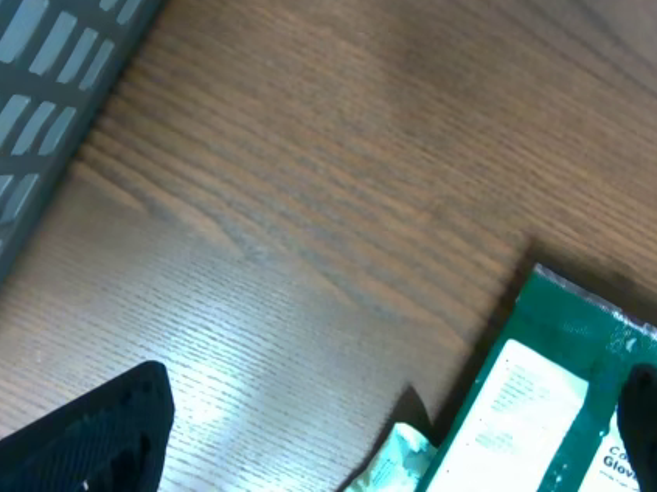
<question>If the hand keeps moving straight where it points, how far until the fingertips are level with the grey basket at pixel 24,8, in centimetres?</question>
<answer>Projected onto the approach axis, the distance from the fingertips to the grey basket at pixel 24,8 comes to 10.9 cm.</answer>
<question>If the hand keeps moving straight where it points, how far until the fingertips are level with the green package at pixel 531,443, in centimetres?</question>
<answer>Projected onto the approach axis, the distance from the fingertips to the green package at pixel 531,443 comes to 12.0 cm.</answer>
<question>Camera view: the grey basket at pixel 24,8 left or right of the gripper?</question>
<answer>The grey basket at pixel 24,8 is positioned to the gripper's left.</answer>
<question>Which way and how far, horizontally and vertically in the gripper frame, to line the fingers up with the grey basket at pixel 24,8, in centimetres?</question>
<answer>To line the gripper up with the grey basket at pixel 24,8 in its own frame, it should move 12.2 cm left and 6.0 cm up.</answer>
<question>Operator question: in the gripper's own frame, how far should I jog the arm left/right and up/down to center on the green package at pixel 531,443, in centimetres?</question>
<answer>Aligning the claw with the green package at pixel 531,443 in the gripper frame takes 7.7 cm right and 16.0 cm down.</answer>
